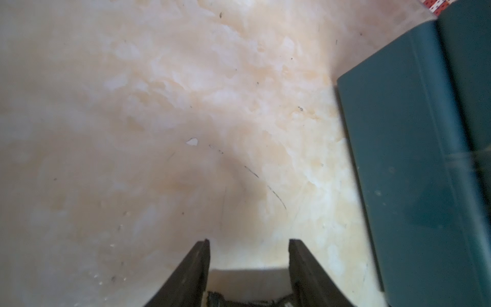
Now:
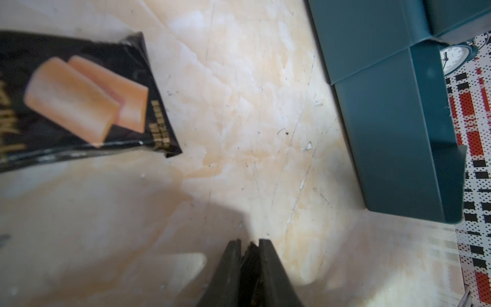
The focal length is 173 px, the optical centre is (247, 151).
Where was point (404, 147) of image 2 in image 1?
out of view
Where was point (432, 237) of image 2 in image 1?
out of view
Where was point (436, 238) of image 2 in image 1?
out of view
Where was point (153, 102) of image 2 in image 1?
out of view
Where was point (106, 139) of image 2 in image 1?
out of view
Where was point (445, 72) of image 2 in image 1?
out of view
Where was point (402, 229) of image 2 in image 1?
out of view
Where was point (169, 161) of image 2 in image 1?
out of view
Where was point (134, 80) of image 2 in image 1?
out of view
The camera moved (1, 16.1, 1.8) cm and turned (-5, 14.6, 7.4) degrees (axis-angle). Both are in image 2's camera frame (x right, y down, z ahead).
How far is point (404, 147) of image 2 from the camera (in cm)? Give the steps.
Same point in image 1: out of view, so can't triangulate
Depth by eye ≈ 14.9 cm
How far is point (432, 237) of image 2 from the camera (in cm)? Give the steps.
Same point in image 1: out of view, so can't triangulate
Depth by eye ≈ 33.0 cm
